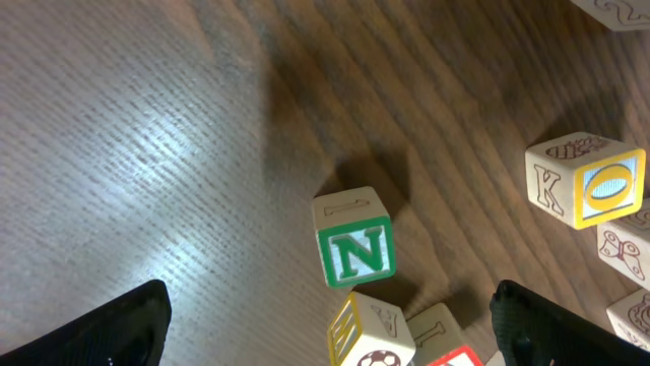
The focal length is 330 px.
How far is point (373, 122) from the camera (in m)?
0.144
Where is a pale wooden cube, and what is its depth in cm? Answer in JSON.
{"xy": [585, 168], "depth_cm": 12.8}
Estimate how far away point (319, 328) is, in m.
0.183
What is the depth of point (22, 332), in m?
0.166
